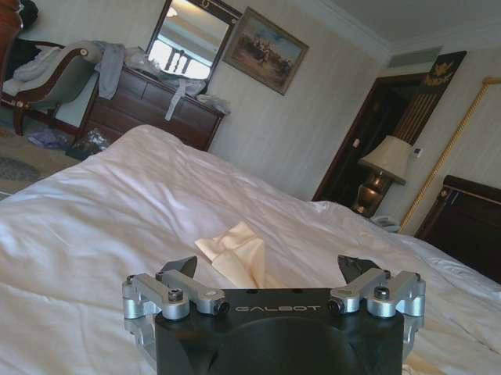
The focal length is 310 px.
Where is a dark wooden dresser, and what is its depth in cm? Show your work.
Position in the image: (142, 99)
Opposite edges: (89, 101), (222, 116)
Span in pixels = √((222 - 89)² + (116 - 101)²) = 134 px
Physical span ≈ 120.9 cm
Distance = focal length × physical span / span in pixels = 310 × 120.9 / 134 = 279.7 cm
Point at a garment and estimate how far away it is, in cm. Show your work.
Position in the image: (110, 66)
Opposite edges: (109, 43), (109, 99)
Span in pixels = 99 - 43 = 56 px
Physical span ≈ 49.0 cm
Distance = focal length × physical span / span in pixels = 310 × 49.0 / 56 = 271.2 cm
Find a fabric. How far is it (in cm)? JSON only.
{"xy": [127, 211], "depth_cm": 52.1}
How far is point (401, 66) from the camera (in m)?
3.416
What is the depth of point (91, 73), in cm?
290.9
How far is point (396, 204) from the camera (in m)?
2.682
